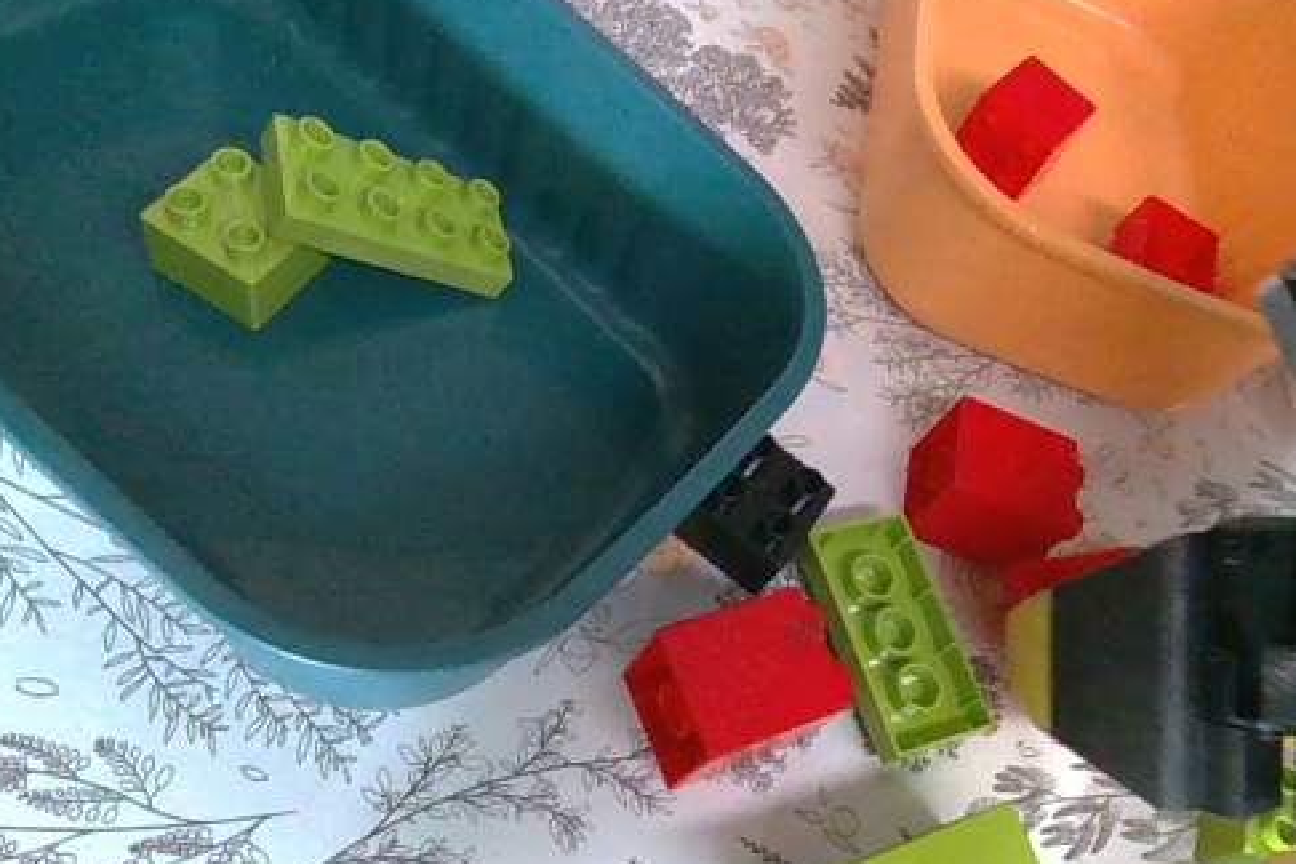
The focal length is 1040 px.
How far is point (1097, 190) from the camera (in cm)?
40.5
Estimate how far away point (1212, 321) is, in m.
0.30
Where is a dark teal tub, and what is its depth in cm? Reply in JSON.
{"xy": [393, 484], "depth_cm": 25.7}
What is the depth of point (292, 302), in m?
0.27
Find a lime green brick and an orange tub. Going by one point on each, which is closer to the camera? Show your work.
Lime green brick: at (353, 201), depth: about 25.7 cm
Orange tub: at (1164, 4), depth: about 44.5 cm
Comparison: 25.7 < 44.5
Closer to the camera: lime green brick
